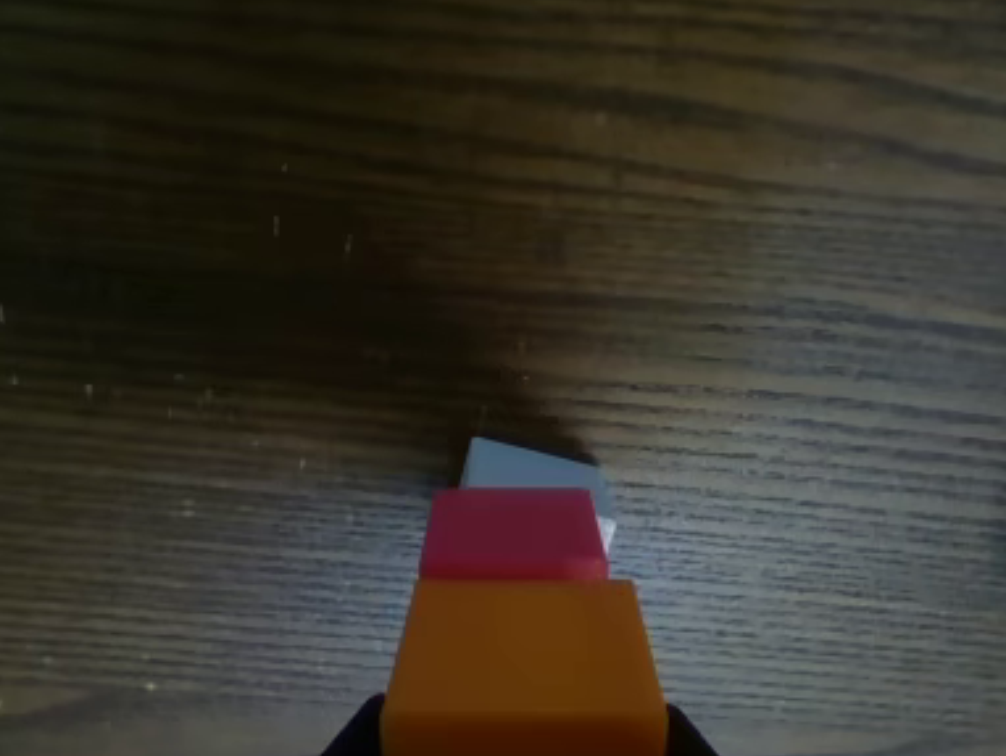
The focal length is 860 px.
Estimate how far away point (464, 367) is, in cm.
16.1
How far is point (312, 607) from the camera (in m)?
0.175
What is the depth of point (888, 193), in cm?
15.2
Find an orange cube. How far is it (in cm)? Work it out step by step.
Location: (522, 717)
Opposite edges: (383, 745), (664, 745)
Apparent span = 664 - 383 = 281 px
Physical span ≈ 2.6 cm
Distance = focal length × physical span / apparent span = 860 × 2.6 / 281 = 8.0 cm
